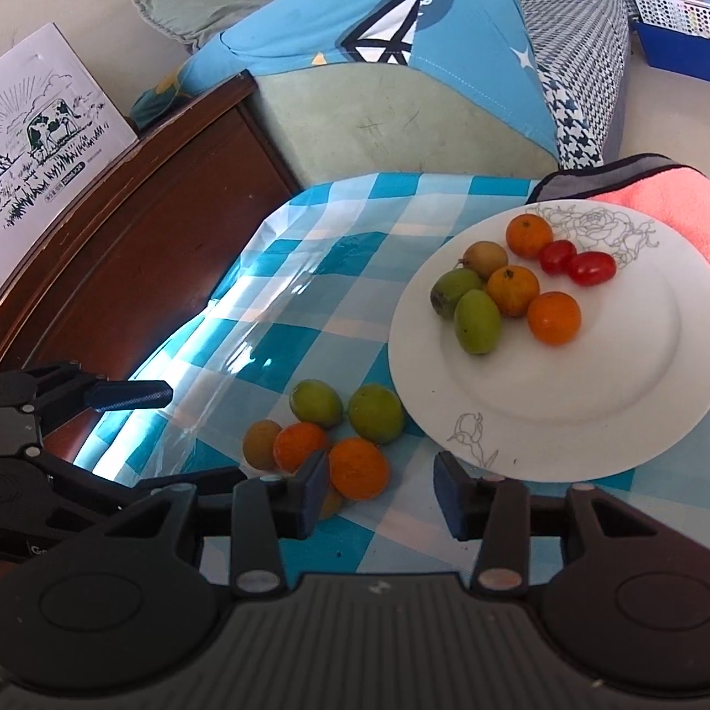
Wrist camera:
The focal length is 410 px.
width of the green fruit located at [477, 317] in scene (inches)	1.0
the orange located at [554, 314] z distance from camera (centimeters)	19.5
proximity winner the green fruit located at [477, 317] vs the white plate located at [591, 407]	white plate
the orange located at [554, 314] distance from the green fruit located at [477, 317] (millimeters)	41
